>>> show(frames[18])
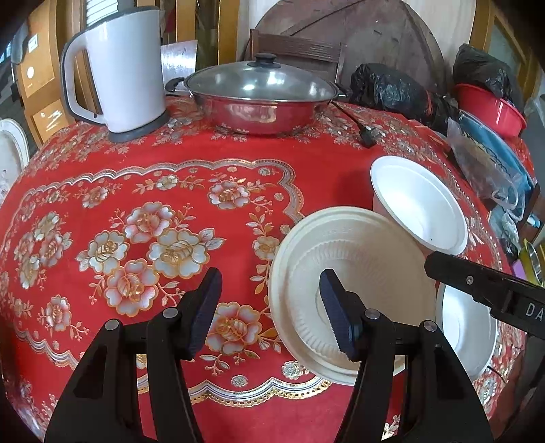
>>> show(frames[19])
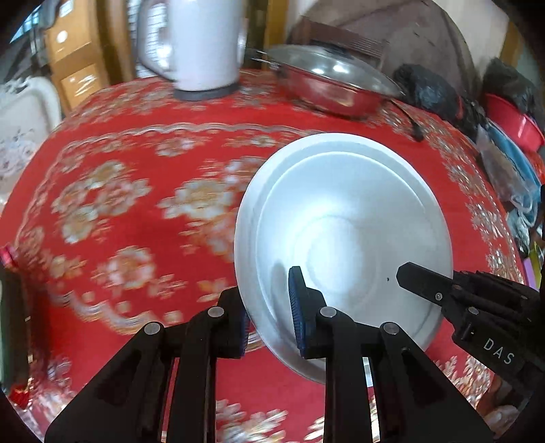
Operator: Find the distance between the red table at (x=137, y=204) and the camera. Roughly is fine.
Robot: 19 cm
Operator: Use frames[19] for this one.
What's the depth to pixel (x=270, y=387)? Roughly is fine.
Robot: 13 cm
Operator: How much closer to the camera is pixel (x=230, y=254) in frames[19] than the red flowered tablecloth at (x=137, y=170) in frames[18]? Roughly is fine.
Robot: 7 cm
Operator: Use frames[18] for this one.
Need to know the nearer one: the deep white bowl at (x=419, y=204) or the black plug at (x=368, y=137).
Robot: The deep white bowl
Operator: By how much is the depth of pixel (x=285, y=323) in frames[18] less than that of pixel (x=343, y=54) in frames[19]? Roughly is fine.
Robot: 16 cm
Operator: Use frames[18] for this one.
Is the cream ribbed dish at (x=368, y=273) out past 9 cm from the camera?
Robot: Yes
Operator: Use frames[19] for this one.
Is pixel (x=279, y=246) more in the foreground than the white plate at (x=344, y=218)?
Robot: Yes
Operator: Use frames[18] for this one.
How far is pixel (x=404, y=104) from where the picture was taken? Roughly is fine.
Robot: 54 cm
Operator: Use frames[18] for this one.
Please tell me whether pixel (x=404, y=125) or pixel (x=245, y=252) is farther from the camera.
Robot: Pixel (x=404, y=125)
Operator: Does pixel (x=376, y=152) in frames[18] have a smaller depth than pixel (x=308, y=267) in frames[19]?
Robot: No
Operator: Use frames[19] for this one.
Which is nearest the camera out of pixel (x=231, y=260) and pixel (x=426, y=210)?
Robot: Pixel (x=426, y=210)
